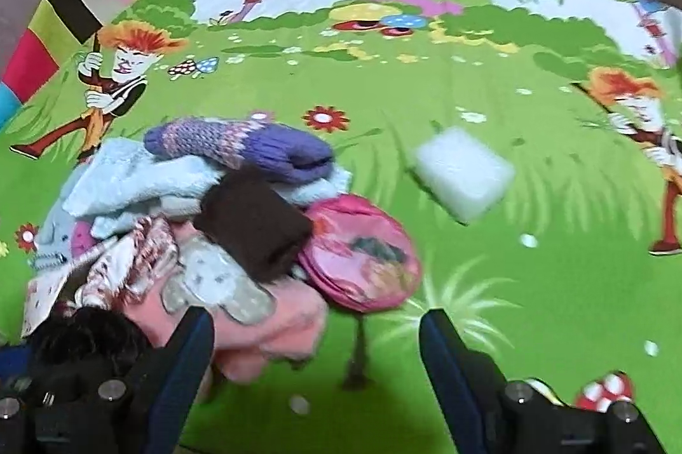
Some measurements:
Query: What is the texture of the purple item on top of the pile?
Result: Knitted
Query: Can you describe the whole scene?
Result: A pile of soft fabric items in blue, purple, brown and pink lies on a green sheet printed with cartoon figures, flowers and mushrooms. A pink pouch is at the right side of the pile, and a white block sits by itself farther right. Two dark gripper fingers reach in from the bottom of the view.
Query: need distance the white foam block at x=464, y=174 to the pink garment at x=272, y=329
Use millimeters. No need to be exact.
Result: Roughly 156 mm in a straight line.
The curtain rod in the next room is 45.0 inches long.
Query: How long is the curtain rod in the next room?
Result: The curtain rod in the next room is 45.0 inches long.
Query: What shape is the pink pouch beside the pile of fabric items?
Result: Round
